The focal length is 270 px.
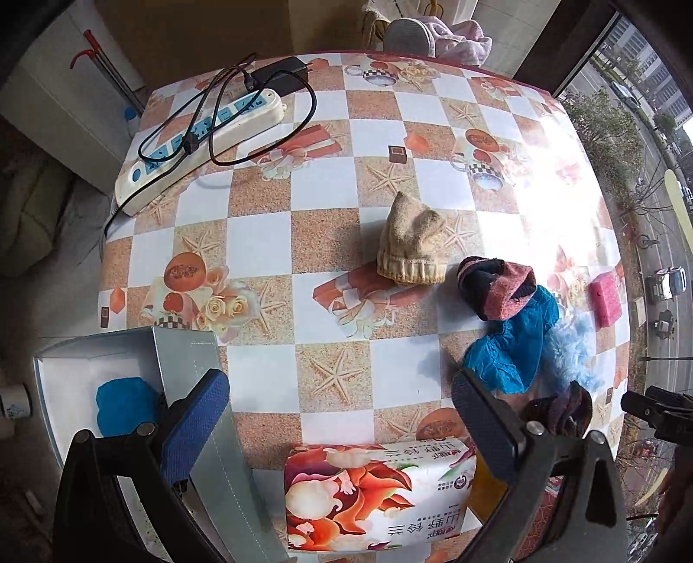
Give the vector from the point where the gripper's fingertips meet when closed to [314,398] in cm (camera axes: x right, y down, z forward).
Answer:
(-2.3, 5.9, 9.7)

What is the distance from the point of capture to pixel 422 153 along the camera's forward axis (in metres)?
0.265

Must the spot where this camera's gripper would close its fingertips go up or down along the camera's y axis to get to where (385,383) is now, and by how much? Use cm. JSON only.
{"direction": "down", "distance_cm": 4.5}

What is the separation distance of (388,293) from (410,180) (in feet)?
0.417

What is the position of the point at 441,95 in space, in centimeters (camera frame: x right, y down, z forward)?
(14.6, -28.7, 28.3)

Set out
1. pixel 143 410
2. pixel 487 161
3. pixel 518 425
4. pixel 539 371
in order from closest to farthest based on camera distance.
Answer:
1. pixel 518 425
2. pixel 143 410
3. pixel 539 371
4. pixel 487 161

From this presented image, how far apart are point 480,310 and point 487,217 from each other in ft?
0.405

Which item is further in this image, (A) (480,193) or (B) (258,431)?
(A) (480,193)

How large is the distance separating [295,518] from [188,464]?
0.470ft

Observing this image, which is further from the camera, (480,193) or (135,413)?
(480,193)

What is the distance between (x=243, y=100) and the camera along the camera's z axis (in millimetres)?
240

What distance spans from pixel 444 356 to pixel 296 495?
0.587ft

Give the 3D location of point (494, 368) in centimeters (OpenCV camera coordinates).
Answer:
(13.8, 6.6, 20.4)

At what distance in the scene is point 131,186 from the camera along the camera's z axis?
0.221 m

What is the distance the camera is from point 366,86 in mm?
281

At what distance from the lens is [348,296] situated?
24.2cm

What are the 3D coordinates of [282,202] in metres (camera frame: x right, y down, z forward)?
(-0.058, -0.094, 0.252)

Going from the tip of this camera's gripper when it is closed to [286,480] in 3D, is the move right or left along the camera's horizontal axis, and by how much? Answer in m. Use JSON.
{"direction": "left", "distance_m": 0.039}

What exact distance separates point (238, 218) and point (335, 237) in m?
0.102

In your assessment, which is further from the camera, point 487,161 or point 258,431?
point 487,161

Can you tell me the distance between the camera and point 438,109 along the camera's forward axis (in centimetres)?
27.9

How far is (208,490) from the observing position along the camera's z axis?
131mm

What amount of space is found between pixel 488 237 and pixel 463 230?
3.2 centimetres

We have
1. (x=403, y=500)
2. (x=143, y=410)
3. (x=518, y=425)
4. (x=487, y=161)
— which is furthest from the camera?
(x=487, y=161)

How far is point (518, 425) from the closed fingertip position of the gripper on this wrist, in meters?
0.088

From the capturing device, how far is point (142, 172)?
22.4 centimetres

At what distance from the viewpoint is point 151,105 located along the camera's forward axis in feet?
0.894
